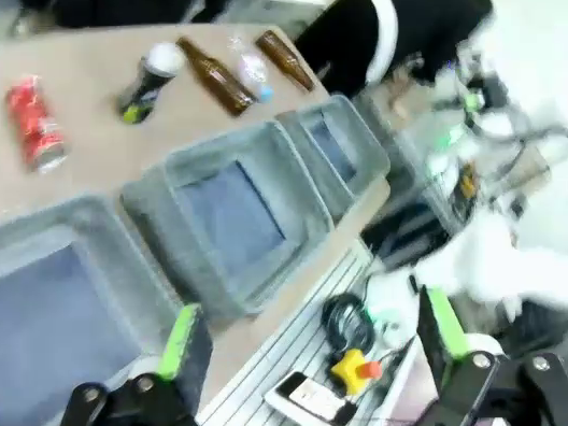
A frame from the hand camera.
What depth does the camera see pixel x=265, y=53 at (metres)? Roughly is fine. Return JSON.
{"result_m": 0.95}

Need depth of the red can at pixel x=34, y=123 from the camera. Give it in metres. Roughly is fine. Return JSON.
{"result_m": 0.40}

pixel x=264, y=171 vs pixel x=561, y=391, which is further away
Return JSON.
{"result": "pixel x=264, y=171"}

Who's farther from the camera here, pixel x=561, y=195 or pixel x=81, y=270? Return JSON.
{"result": "pixel x=561, y=195"}

what depth is pixel x=531, y=53 at
Give it in metres. Roughly is fine. Return JSON.
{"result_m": 2.33}

How far is pixel x=111, y=283 from where the picture was taken (metres)? Roughly is fine. Return JSON.
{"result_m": 0.43}

What's the as-the-crow-flies distance from pixel x=81, y=270 to pixel x=265, y=53 (metres)? Roughly is fine. Return JSON.
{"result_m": 0.74}

What's the distance between the red can at pixel x=34, y=123 and pixel x=561, y=195 (metres)? Roughly is fine. Return JSON.
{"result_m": 3.35}

